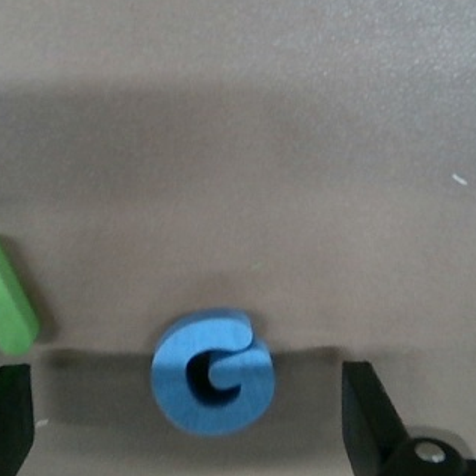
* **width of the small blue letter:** 3 cm
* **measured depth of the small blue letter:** 15 cm
